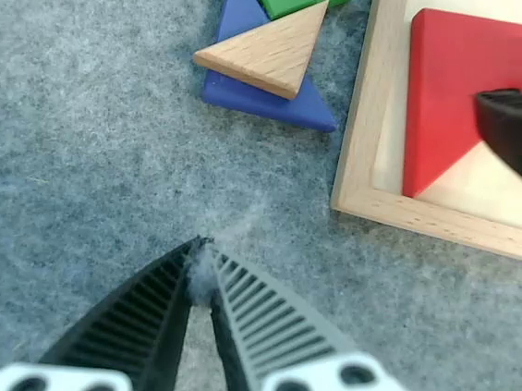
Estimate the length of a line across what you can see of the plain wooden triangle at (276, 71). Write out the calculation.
Real size: about 2.4 cm
Edge pixels: (259, 27), (287, 98)
Size in pixels = sqrt((287 - 259)^2 + (98 - 27)^2) = 76 px
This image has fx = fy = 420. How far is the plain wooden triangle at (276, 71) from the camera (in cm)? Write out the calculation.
Distance from the camera = focal length * real size / size in pixels = 420 * 2.4 / 76 = 13.3 cm
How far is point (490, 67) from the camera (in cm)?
14.6
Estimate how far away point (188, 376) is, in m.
0.133
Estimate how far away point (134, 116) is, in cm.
14.3
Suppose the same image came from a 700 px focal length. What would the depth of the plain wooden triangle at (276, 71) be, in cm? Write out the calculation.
Distance from the camera = focal length * real size / size in pixels = 700 * 2.4 / 76 = 22.1 cm
